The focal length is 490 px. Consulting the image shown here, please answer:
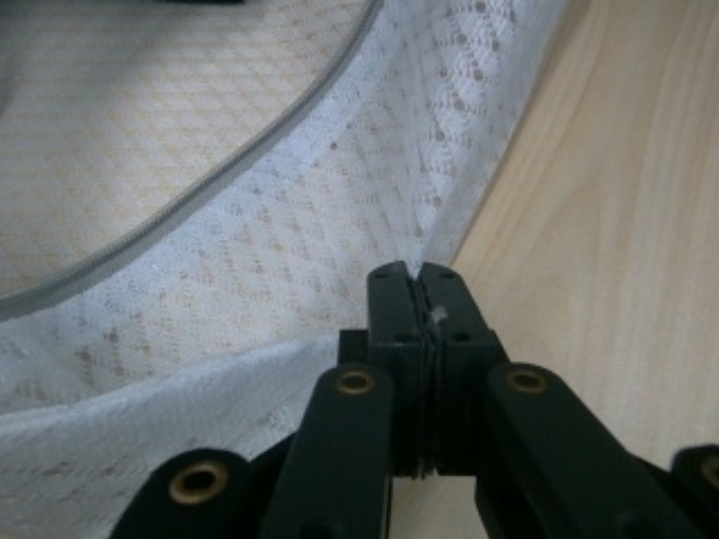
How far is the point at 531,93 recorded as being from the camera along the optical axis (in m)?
0.134

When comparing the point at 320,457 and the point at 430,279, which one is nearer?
the point at 320,457

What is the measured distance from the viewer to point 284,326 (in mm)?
98

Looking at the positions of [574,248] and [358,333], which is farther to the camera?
[574,248]

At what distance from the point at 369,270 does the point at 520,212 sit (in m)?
0.049

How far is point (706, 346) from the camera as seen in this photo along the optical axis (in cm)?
11.6

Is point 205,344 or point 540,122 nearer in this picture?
point 205,344

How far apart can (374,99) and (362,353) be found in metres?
0.063

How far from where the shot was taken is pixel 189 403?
3.53 inches

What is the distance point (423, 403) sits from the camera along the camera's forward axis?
75 mm

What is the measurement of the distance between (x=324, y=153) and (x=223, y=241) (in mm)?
30

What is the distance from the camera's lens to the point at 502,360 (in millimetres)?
72

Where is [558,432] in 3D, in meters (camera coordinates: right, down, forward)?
(0.024, 0.019, 0.057)

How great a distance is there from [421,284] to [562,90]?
8.4 centimetres

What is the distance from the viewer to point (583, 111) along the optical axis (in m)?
0.135

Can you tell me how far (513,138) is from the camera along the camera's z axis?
0.431 ft

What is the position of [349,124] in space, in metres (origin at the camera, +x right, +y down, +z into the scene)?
(-0.002, -0.033, 0.112)

